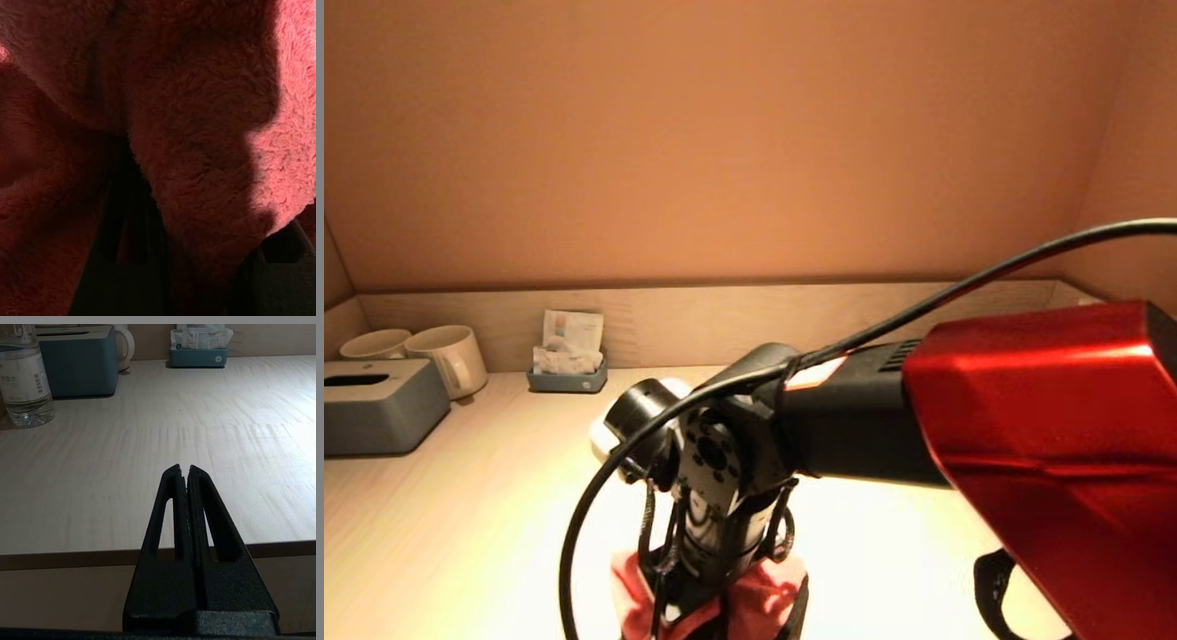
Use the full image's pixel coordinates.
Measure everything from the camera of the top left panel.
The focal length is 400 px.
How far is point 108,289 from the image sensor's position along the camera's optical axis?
7.6 cm

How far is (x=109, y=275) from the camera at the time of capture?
0.257 ft

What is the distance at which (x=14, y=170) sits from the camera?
11.6 centimetres

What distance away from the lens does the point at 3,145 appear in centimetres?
11.5

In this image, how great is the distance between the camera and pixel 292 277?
3.21 inches

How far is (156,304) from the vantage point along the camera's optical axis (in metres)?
0.072

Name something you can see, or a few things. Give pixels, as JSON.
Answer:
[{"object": "cloth", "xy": [143, 56]}]

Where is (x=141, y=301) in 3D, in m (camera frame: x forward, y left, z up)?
(0.073, 0.003, -0.026)

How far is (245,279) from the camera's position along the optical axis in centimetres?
8.3

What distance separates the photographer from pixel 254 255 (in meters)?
0.086

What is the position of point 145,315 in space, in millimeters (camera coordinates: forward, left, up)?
(70, 2, -28)
